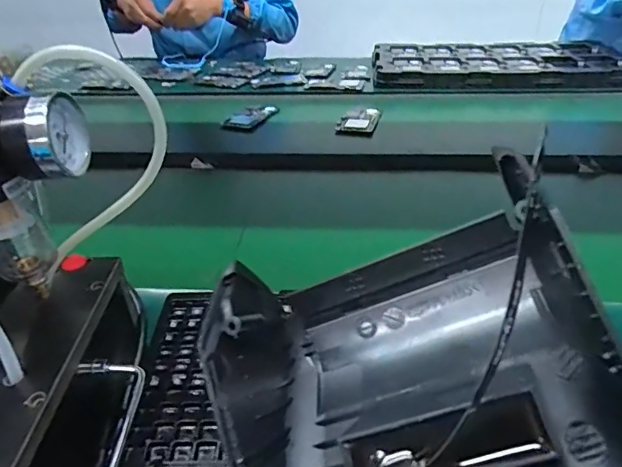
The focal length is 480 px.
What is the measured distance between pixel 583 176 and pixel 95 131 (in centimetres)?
90.4

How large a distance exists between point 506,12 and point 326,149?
2.079 metres

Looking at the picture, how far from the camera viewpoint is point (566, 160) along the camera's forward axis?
70.1cm

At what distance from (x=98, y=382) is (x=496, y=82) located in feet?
3.129

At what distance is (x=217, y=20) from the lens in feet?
4.400

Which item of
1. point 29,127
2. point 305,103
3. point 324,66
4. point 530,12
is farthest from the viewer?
point 530,12

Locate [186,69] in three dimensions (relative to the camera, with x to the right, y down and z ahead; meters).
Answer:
(-0.318, -0.421, 1.239)

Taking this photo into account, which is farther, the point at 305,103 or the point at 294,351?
the point at 305,103

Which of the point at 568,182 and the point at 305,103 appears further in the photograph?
the point at 305,103

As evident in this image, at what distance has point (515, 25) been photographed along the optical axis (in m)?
2.422

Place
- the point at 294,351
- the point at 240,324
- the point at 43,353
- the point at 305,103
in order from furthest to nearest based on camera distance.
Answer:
the point at 305,103 > the point at 43,353 > the point at 294,351 > the point at 240,324

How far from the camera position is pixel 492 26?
2.485 meters

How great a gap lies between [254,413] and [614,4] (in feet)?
4.907

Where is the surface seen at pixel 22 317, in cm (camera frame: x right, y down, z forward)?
(-17.9, 5.2, 30.0)

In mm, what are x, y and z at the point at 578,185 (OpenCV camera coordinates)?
(383, -68, 693)

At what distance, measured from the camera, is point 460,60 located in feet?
3.672

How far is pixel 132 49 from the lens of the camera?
1.542m

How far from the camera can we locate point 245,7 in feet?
4.469

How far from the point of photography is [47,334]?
28.5cm

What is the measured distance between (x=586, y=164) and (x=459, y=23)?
2163mm

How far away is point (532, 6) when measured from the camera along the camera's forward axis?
2.367m

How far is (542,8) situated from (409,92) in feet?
5.843

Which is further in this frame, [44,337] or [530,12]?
[530,12]
